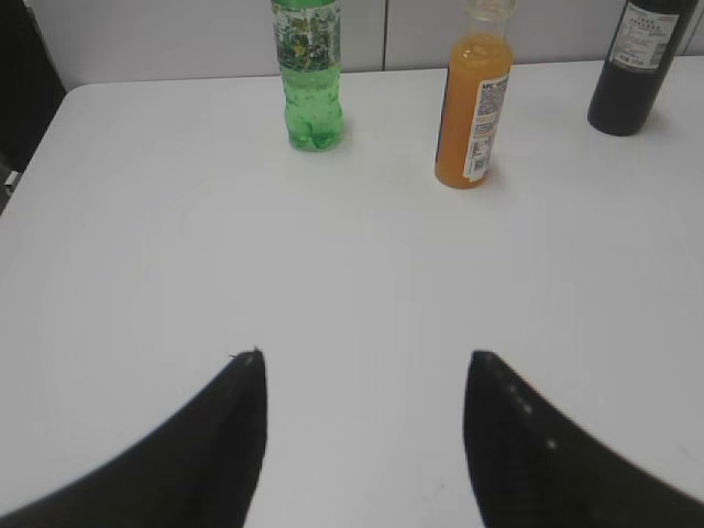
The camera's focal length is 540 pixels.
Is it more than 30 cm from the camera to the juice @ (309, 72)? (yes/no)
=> Yes.
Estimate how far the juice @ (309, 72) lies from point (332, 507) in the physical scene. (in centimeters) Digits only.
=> 35.9
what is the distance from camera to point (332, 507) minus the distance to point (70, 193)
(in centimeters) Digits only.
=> -18.1
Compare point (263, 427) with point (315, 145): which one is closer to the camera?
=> point (263, 427)
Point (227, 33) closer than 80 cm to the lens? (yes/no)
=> Yes.
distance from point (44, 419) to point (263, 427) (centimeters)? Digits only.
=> 30.5
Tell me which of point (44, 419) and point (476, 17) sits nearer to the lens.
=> point (44, 419)
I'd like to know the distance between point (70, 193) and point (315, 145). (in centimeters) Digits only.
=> 23.1
